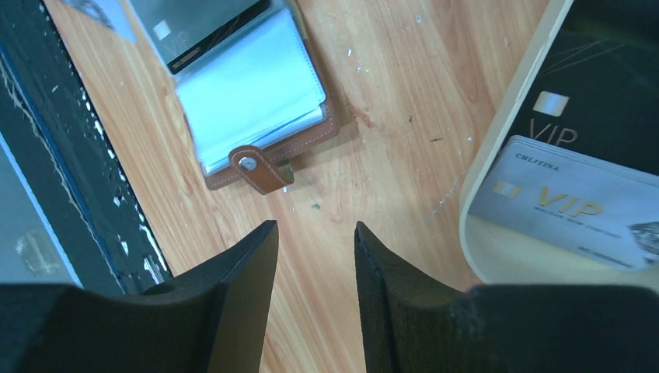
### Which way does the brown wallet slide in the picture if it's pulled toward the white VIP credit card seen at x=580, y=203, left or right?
right

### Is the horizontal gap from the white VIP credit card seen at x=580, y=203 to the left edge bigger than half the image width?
yes

